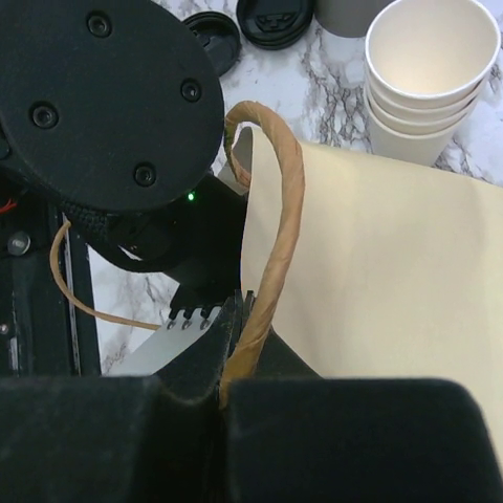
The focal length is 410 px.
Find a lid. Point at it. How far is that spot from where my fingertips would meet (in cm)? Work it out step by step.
Where the fingertips would meet: at (245, 308), depth ~ 14.9 cm
Lid: at (272, 25), depth ~ 48.3 cm
Forward = object depth - fingertip depth = 48.3 - 14.9 = 33.4 cm
Right of the fingertips ~ 1.8 cm
Down from the fingertips ~ -28.9 cm
Straight-line distance = sqrt(forward**2 + right**2 + down**2) = sqrt(33.4**2 + 1.8**2 + (-28.9)**2) = 44.2 cm
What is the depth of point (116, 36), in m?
0.103
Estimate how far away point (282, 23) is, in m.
0.484
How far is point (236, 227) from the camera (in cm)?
19.5
